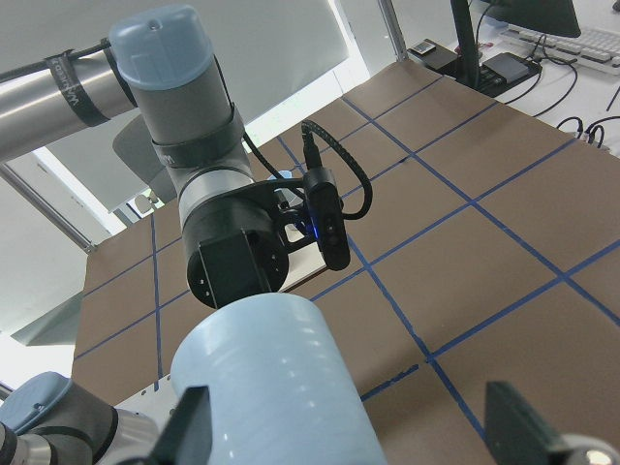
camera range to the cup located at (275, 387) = 19.2 centimetres
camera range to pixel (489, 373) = 63.7 centimetres
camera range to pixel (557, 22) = 98.6 centimetres
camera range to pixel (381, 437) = 64.4 centimetres
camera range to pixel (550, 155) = 87.5 centimetres
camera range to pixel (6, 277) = 265.9 centimetres
